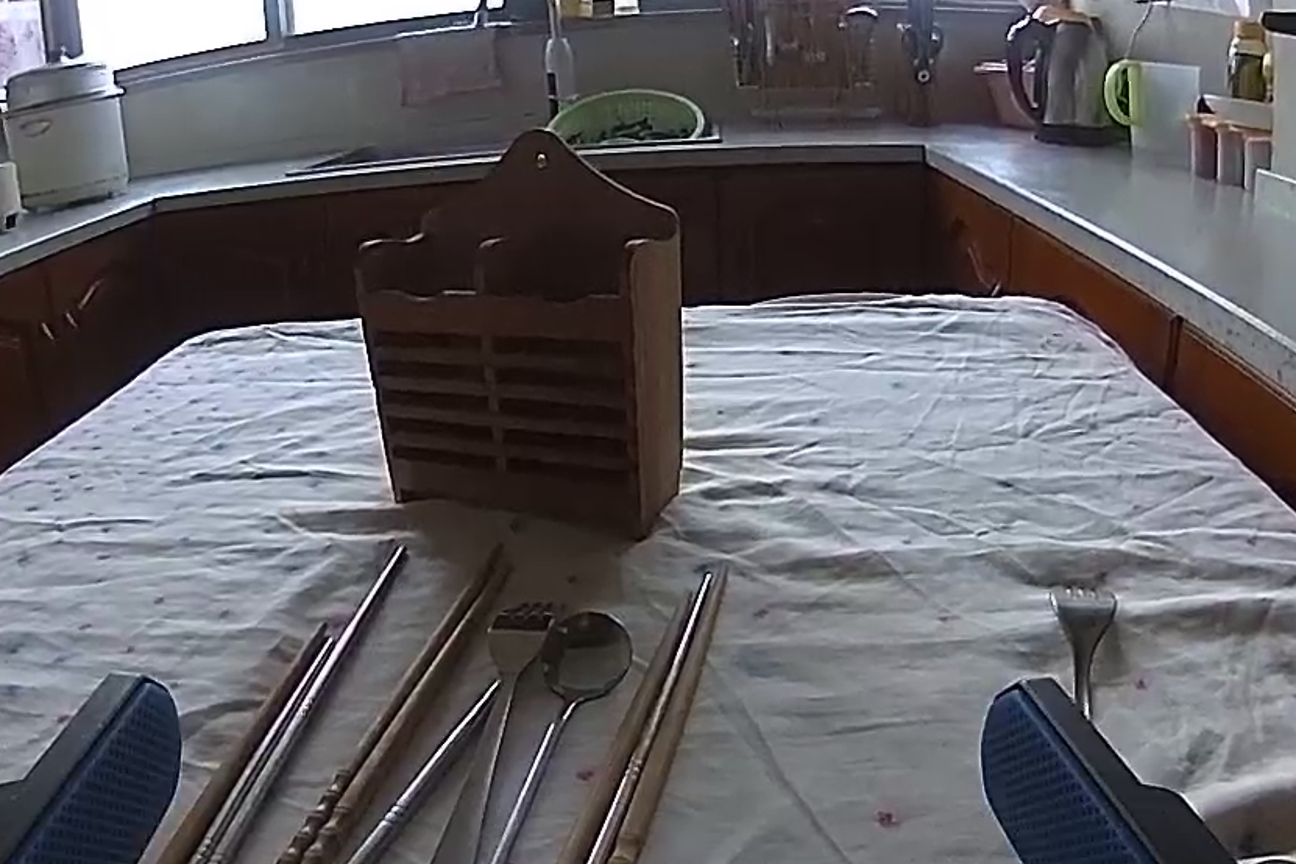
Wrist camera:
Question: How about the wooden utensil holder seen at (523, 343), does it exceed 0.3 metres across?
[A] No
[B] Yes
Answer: A

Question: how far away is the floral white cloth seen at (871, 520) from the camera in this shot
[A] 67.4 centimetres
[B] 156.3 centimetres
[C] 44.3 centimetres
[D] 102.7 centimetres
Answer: C

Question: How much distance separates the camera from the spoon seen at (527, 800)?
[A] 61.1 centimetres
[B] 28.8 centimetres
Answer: B

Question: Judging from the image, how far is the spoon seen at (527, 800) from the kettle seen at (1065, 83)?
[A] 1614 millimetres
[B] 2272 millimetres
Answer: A

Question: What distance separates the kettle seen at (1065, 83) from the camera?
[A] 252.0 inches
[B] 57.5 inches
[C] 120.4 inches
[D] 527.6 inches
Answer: B

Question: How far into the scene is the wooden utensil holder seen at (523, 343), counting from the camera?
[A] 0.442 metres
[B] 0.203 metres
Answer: A

